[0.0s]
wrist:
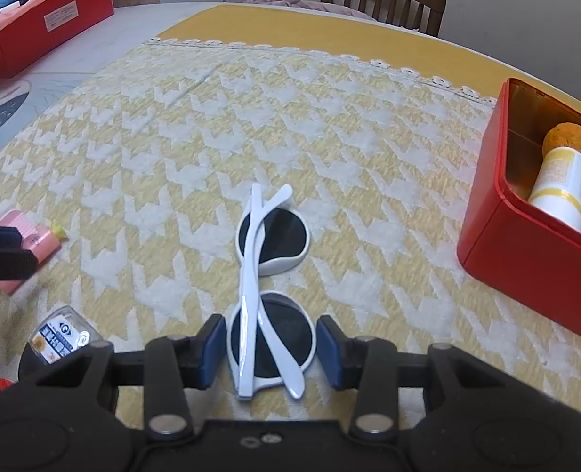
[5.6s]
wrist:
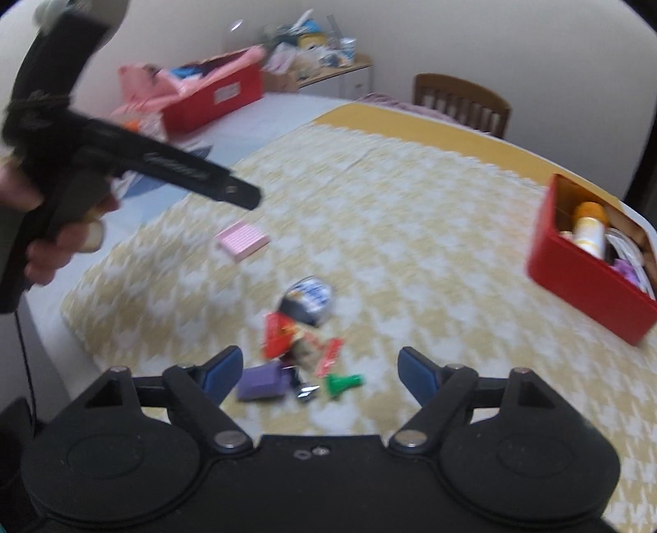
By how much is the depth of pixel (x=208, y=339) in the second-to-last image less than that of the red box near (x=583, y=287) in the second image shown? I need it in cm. 11.5 centimeters.
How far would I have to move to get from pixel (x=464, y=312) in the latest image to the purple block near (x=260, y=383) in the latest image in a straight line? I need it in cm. 18.0 centimeters.
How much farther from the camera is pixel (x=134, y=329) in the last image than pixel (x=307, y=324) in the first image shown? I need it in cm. 8.4 centimeters.
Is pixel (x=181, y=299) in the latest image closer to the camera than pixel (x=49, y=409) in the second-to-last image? No.
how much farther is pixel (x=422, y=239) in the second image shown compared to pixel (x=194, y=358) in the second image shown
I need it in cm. 9.0 centimeters.
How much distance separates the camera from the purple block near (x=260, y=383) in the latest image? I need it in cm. 19.1 centimeters.
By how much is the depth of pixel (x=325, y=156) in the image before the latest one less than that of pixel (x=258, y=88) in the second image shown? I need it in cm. 44.7 centimeters.
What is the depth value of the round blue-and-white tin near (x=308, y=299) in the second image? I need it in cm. 24.1 centimeters.
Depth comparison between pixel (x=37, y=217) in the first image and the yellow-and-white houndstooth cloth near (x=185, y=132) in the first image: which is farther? The yellow-and-white houndstooth cloth near (x=185, y=132) in the first image.
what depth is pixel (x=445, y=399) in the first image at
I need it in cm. 6.3 centimeters.
